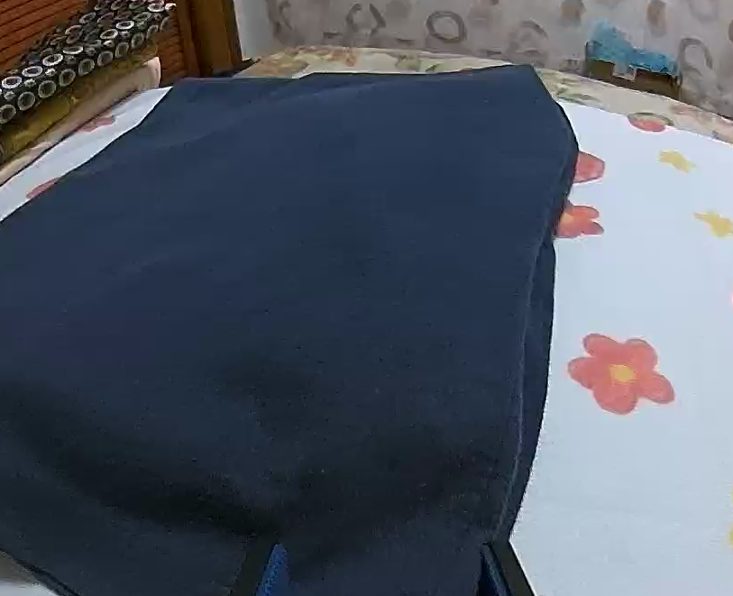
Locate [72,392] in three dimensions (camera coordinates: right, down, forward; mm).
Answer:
(-92, 26, 157)

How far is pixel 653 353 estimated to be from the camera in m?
0.188

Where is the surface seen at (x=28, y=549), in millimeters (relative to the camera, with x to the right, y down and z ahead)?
(-105, 70, 135)

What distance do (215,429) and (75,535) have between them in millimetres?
55

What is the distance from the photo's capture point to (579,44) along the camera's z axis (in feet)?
5.720

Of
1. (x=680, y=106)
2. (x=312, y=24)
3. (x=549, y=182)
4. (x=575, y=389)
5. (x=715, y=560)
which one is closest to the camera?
(x=715, y=560)

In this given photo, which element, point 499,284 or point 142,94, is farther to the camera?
point 142,94

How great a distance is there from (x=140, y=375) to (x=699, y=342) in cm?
20.3

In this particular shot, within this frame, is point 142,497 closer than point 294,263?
Yes

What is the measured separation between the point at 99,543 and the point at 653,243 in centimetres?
25.7

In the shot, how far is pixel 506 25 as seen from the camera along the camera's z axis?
1821mm

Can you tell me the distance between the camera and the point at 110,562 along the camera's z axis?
0.132 meters

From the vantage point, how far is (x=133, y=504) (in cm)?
13.8

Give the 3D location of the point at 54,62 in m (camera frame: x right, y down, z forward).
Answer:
(-0.264, -0.218, 0.399)

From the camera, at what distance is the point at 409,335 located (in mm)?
170

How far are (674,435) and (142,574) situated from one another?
0.550 feet

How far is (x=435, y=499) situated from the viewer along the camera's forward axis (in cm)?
13.1

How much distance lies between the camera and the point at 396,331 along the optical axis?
172 millimetres

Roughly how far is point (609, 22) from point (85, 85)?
1793mm

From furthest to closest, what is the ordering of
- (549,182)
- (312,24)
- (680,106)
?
(312,24), (680,106), (549,182)

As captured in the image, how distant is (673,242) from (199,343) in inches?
8.60

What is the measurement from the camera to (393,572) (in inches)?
4.67

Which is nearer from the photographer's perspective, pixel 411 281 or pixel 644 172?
pixel 411 281
